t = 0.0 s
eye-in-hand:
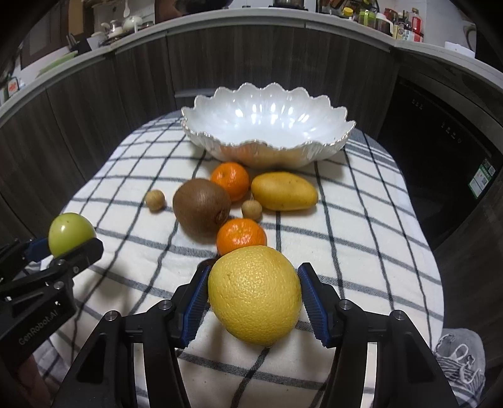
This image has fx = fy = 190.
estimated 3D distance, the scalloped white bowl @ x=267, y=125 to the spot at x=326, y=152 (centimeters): 17.1
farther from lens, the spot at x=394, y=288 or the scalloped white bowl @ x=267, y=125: scalloped white bowl @ x=267, y=125
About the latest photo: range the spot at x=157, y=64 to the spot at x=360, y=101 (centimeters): 94.3
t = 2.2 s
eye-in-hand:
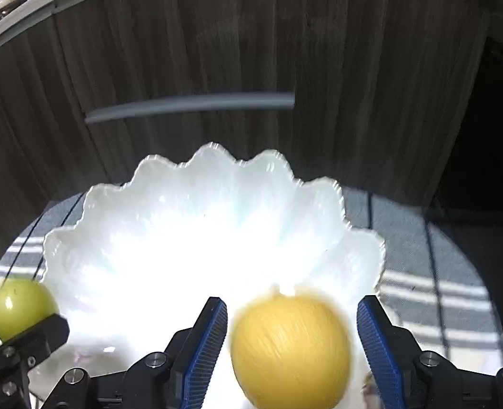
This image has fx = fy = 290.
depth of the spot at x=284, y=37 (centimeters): 53.3
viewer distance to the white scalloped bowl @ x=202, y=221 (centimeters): 28.0
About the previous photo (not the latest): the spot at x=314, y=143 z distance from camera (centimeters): 20.0
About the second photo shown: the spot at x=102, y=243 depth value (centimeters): 25.5
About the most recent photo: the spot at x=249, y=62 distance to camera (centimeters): 58.5
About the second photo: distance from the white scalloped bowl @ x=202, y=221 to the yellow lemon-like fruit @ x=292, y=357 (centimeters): 20.9
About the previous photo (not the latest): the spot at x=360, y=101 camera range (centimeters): 66.3
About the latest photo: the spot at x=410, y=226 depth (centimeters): 27.3
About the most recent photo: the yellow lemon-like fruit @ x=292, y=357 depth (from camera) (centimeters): 8.1
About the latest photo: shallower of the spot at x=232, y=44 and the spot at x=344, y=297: spot at x=344, y=297
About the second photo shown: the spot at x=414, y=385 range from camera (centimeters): 5.6
